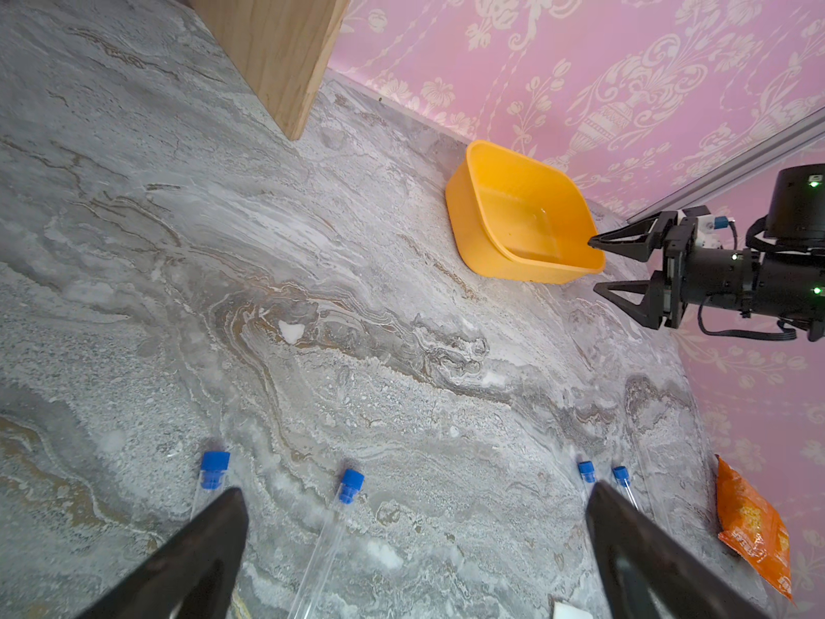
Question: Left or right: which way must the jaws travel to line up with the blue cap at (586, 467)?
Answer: right

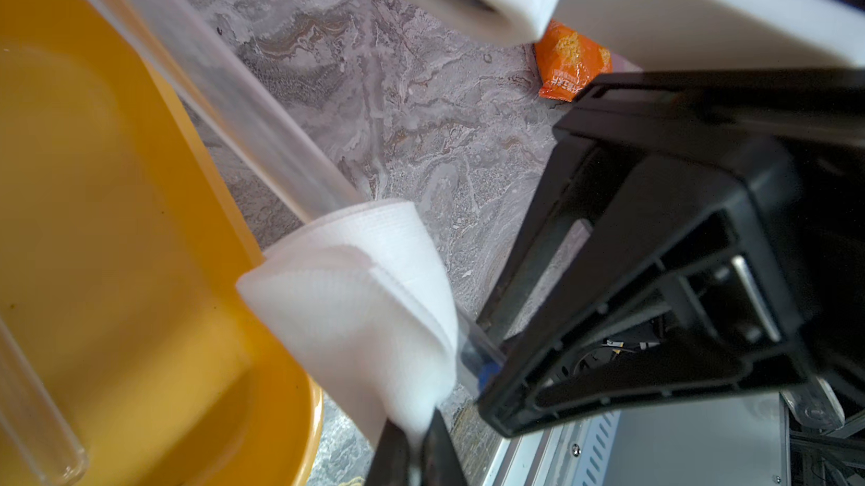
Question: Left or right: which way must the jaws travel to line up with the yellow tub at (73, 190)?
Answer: left

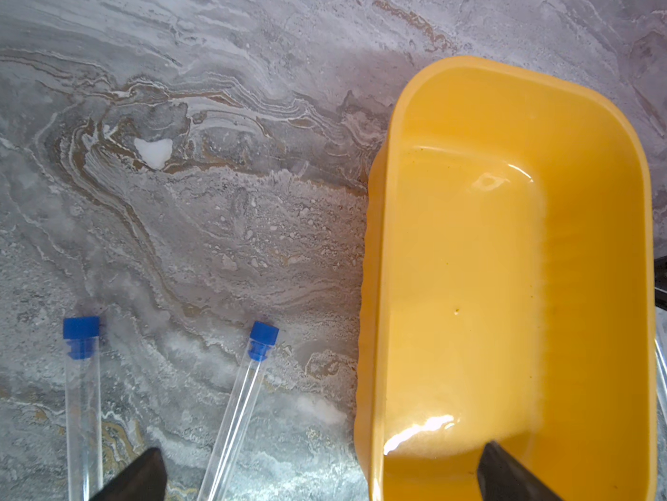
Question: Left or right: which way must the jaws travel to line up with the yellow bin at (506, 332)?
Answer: right

